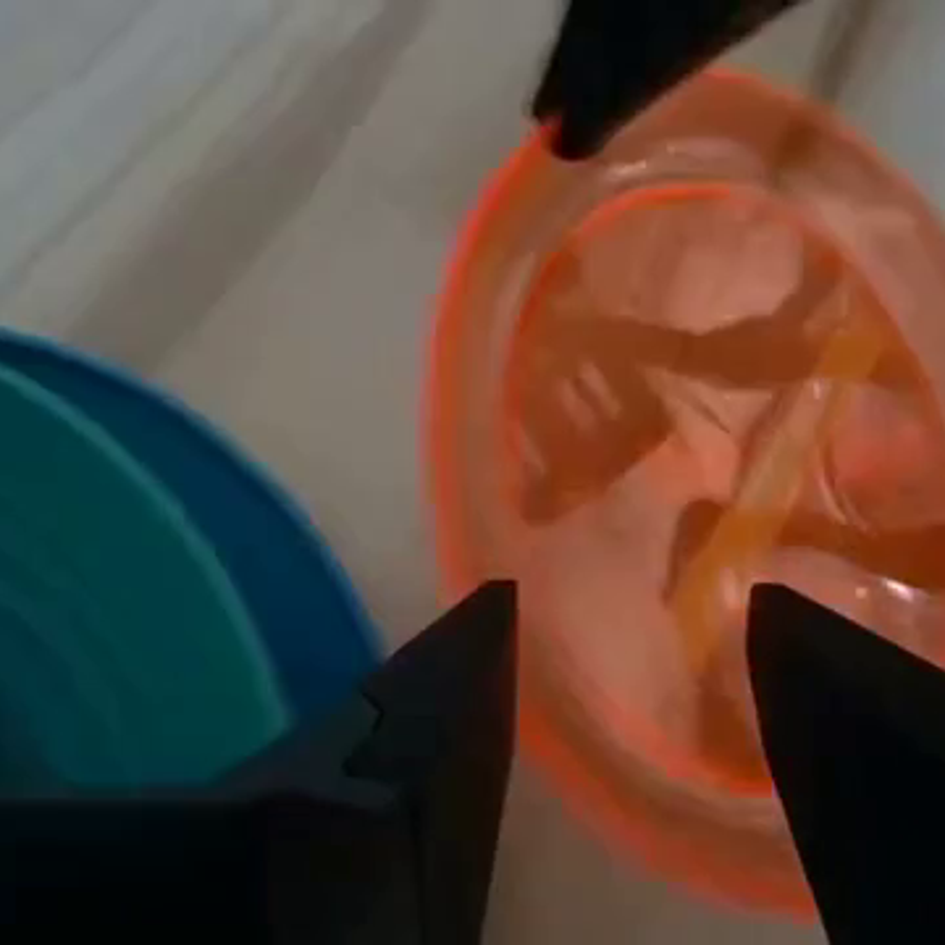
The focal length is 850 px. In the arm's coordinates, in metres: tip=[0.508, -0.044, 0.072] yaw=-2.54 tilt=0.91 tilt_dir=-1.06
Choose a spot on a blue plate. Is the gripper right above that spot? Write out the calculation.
Blue plate: pixel (274, 552)
Spot straight below the gripper: (578, 766)
Offset right in the picture ≈ -0.061 m
Offset up in the picture ≈ 0.032 m
Picture right, in the arm's axes = (cos(yaw), sin(yaw)) = (cos(-2.54), sin(-2.54)) = (-0.824, -0.566)
Picture up, in the arm's axes = (-sin(yaw), cos(yaw)) = (0.566, -0.824)
Move = offset right × picture right + offset up × picture up = -0.061 × (-0.824, -0.566) + 0.032 × (0.566, -0.824) = (0.068, 0.008) m
Goal = tip + move = (0.508, -0.044) + (0.068, 0.008) = (0.576, -0.036) m
Distance to move = √(0.068² + 0.008²) = 0.068 m
Lined up (within 0.02 m)? 0.068 ≥ 0.02, so no
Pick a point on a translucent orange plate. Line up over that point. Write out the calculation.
Translucent orange plate: pixel (733, 405)
Spot straight below the gripper: (578, 766)
Offset right in the picture ≈ 0.029 m
Offset up in the picture ≈ 0.066 m
Picture right, in the arm's axes = (cos(yaw), sin(yaw)) = (cos(-2.54), sin(-2.54)) = (-0.824, -0.566)
Picture up, in the arm's axes = (-sin(yaw), cos(yaw)) = (0.566, -0.824)
Move = offset right × picture right + offset up × picture up = 0.029 × (-0.824, -0.566) + 0.066 × (0.566, -0.824) = (0.013, -0.071) m
Goal = tip + move = (0.508, -0.044) + (0.013, -0.071) = (0.521, -0.115) m
Distance to move = √(0.013² + (-0.071)²) = 0.072 m
Lined up already (within 0.02 m)? 0.072 ≥ 0.02, so no
